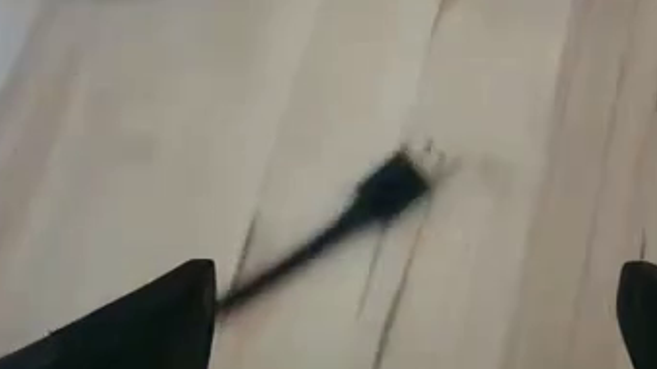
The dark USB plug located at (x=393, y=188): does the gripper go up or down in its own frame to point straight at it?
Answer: down
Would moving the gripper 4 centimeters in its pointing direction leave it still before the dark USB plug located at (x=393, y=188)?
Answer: yes
